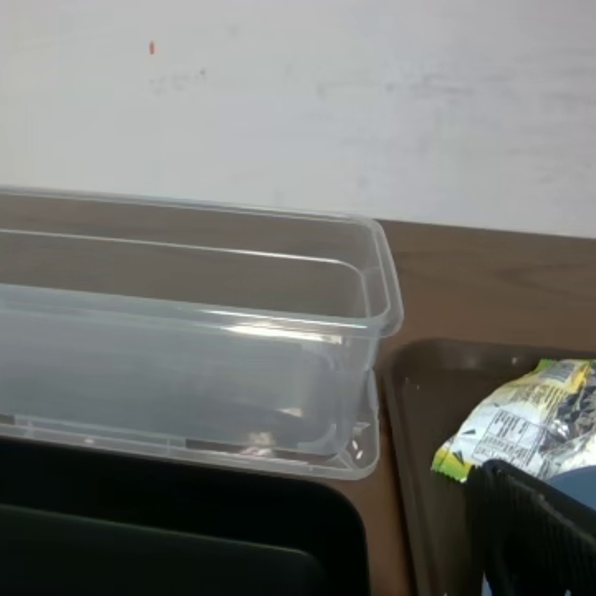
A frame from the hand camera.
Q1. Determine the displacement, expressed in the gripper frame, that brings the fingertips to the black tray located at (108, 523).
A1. The move is 58 millimetres left, 152 millimetres down and 125 millimetres forward.

